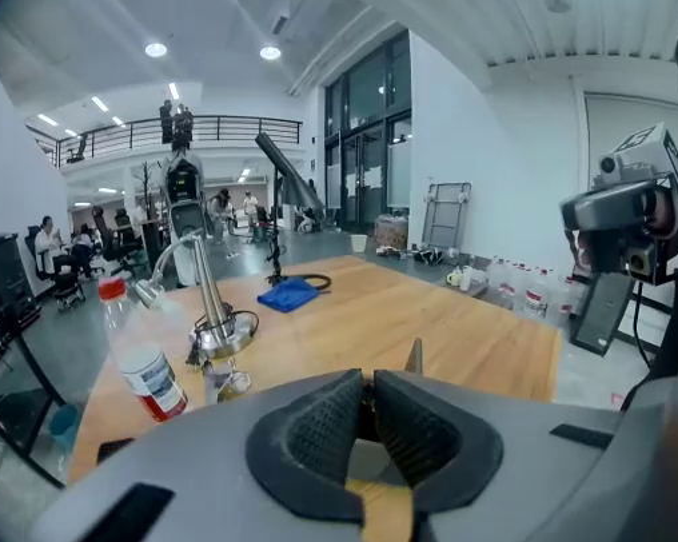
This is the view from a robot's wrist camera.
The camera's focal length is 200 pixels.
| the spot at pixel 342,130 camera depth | 15.4 ft |
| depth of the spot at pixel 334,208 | 18.6 ft |
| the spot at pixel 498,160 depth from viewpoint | 5.9 ft |
